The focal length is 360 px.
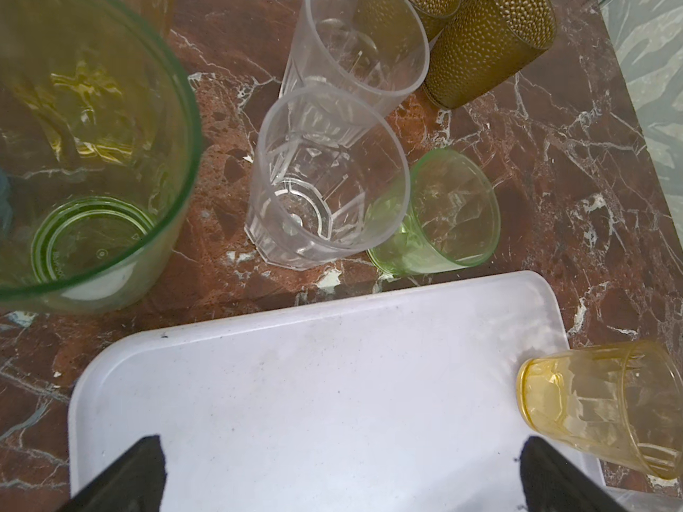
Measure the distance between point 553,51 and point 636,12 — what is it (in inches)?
9.70

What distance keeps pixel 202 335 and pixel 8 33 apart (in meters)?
0.152

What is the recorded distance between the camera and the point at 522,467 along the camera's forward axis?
0.315 feet

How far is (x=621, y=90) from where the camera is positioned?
539 mm

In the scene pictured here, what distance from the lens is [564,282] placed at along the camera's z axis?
379 mm

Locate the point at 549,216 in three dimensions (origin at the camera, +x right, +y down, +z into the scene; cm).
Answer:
(23.2, -4.1, 39.4)

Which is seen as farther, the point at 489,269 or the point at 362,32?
the point at 489,269

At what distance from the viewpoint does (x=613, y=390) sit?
23.4 cm

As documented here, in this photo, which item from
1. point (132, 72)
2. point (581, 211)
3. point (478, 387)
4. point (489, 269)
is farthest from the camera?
point (581, 211)

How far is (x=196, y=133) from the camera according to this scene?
0.101 metres

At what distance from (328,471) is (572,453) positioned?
24.2cm

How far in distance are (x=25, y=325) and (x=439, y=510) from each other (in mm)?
279

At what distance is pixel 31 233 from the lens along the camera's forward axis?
0.630 ft

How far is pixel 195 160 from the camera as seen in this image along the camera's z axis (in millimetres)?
99

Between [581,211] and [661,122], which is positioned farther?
[661,122]

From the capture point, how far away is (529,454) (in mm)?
93

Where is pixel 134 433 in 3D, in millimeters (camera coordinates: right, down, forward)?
(-109, 88, 190)
